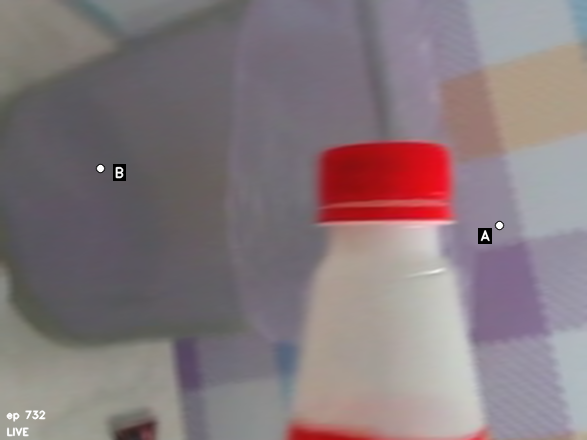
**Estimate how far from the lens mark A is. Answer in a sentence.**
I'd say 675 mm.

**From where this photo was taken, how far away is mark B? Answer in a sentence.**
The depth is 407 mm.

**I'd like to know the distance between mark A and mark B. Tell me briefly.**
Just about 412 mm.

